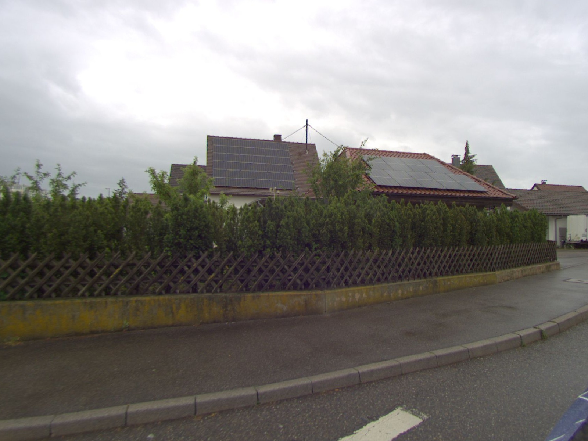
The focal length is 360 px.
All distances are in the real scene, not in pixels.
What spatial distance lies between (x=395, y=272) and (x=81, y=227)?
16.3 ft

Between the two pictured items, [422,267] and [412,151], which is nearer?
[422,267]

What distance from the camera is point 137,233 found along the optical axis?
5.13 m

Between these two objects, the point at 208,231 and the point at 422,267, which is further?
the point at 422,267

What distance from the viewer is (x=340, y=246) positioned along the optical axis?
6344mm

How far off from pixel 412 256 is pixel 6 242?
626 cm

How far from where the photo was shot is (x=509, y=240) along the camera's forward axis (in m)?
9.56

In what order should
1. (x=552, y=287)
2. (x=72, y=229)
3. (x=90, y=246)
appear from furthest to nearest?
(x=552, y=287) → (x=90, y=246) → (x=72, y=229)

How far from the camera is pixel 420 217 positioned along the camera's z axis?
745 cm

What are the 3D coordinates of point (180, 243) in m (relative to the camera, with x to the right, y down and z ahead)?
(-1.57, 0.30, 5.11)

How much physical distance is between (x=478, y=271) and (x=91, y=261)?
24.7 feet

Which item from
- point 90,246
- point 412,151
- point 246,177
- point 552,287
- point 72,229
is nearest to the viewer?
point 72,229

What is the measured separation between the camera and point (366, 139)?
10040mm

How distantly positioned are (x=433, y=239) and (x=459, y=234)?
3.46 ft

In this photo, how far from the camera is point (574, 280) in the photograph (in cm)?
860

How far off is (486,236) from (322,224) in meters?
4.90

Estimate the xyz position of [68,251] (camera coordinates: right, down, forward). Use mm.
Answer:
(-2891, 377, 4705)

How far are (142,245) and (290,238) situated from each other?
6.98 feet

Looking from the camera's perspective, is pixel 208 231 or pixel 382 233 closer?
pixel 208 231

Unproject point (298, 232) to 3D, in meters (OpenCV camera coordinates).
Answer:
(0.08, 0.18, 5.90)

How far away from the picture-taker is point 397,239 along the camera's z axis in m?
6.95

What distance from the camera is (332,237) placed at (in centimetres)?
625

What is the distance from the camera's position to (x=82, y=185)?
972cm
